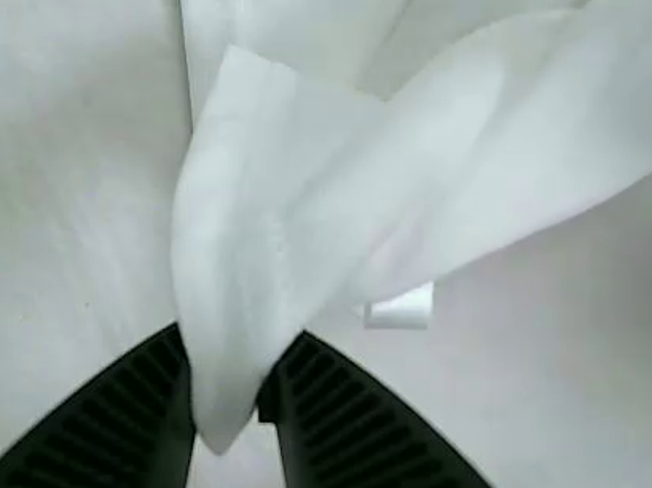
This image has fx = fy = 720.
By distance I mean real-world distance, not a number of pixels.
Operator: Straight-line distance, the spot at (295, 340) to the spot at (370, 437)? No need to be exact.
Robot: 3 cm.
Operator: Calculate the distance from the spot at (534, 356) to the spot at (23, 415). No need to be exact.
Robot: 17 cm.
Operator: Quick one: depth of the spot at (370, 437)? No need to be exact.
Robot: 10 cm.
Operator: How much farther from the camera is the spot at (351, 43) than the spot at (295, 340)? No need to be exact.
Robot: 7 cm.
Operator: I'd like the distance from the camera to the spot at (534, 356). No need to be exact.
Robot: 23 cm.
Operator: What's the z-distance of the spot at (265, 345) from the camera? No need to be exact.
Robot: 13 cm.
